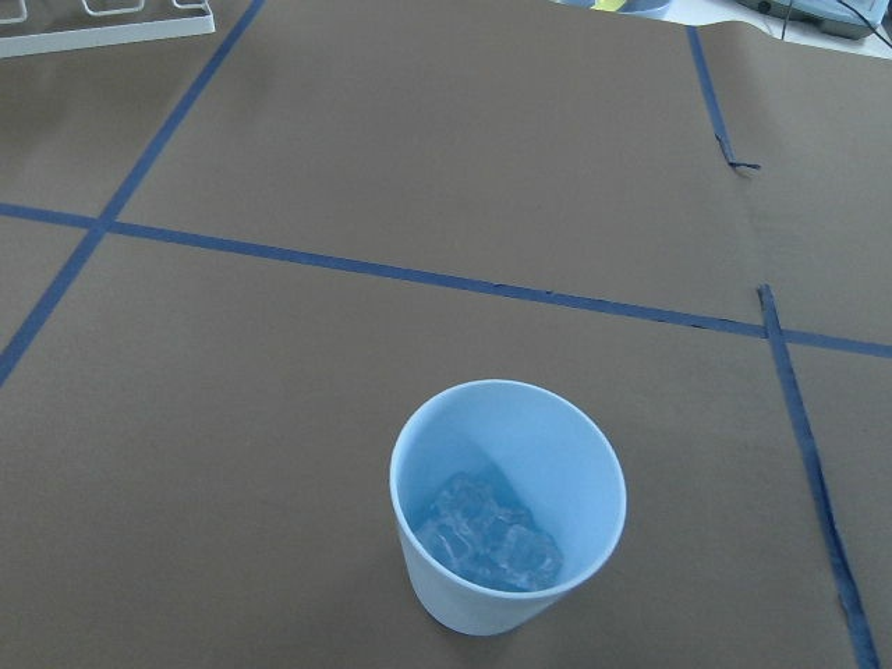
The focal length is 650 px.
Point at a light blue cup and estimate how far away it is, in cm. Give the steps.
Position in the image: (460, 604)
Edges: (398, 528), (623, 474)
Size in pixels = sqrt((623 - 398)^2 + (528 - 474)^2) = 231 px
Actual size ≈ 7.7 cm
Distance = focal length * actual size / size in pixels = 650 * 7.7 / 231 = 21.7 cm
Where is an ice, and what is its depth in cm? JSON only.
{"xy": [488, 535], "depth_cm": 25.5}
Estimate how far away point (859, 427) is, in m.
0.348
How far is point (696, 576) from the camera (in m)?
0.286
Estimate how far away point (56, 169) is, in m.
0.411
